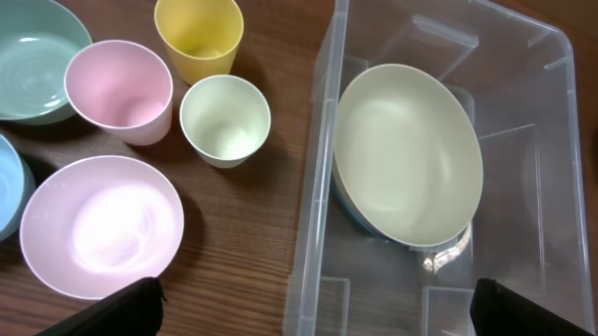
The vertical direction in the image that takes the gripper toward the container @ 372,307 is down.
In the frame, the container @ 372,307 relative to the round pink bowl @ 102,225 is on the right.
Horizontal side of the blue bowl @ 16,177 where the fingertips appear: right
Considering only the image's vertical axis, the way the container @ 372,307 lies from the blue bowl @ 16,177 is down.
Vertical direction of the round pink bowl @ 102,225 from the container @ 372,307 in the frame: up
